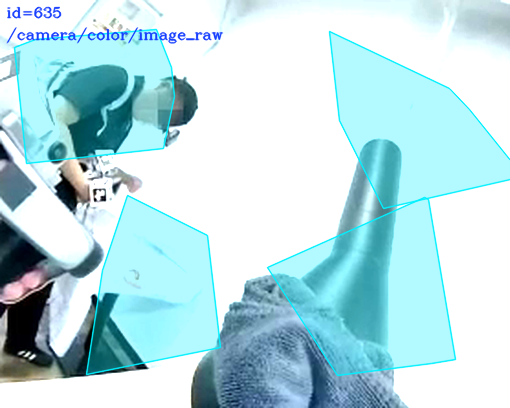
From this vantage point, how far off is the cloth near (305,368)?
0.3 ft
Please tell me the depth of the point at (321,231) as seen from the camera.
4.1 ft
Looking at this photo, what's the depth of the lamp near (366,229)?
0.6 ft
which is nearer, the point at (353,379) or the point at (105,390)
The point at (353,379)
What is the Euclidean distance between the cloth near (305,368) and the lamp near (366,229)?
0.4 ft
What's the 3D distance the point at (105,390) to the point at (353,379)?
1.7 ft
